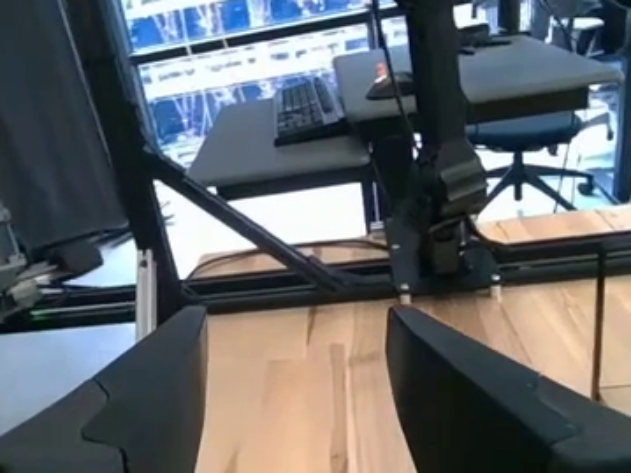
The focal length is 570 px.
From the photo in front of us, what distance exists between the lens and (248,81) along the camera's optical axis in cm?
380.2

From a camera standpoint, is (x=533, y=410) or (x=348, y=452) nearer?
(x=533, y=410)

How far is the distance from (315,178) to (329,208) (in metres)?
0.088

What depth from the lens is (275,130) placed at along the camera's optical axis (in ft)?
4.345

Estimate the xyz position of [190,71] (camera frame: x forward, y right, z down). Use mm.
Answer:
(3816, -857, -1128)

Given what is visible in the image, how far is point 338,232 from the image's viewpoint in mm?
927

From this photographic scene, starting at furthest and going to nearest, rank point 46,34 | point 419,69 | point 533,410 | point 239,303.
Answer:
1. point 46,34
2. point 239,303
3. point 419,69
4. point 533,410

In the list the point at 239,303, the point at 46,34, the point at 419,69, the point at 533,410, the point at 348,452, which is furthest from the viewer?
the point at 46,34

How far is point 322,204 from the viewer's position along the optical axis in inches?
45.03

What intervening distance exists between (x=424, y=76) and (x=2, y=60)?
2.919 m

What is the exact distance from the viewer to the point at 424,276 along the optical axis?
748 mm

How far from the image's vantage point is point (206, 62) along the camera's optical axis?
3.784m

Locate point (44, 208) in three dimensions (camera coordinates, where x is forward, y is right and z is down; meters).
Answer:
(3.061, -1.527, -0.158)

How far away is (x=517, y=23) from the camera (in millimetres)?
1481

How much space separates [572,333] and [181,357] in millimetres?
641

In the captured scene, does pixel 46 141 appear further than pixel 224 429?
Yes

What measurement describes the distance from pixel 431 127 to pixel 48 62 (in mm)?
2826

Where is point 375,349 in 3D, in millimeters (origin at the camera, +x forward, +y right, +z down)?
(660, 65, 127)

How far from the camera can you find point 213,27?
12.127 ft

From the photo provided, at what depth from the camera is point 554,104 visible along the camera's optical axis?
3.409ft

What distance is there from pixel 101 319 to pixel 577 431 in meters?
0.802

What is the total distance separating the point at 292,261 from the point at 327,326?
9.6 centimetres

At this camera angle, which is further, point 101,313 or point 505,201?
point 505,201
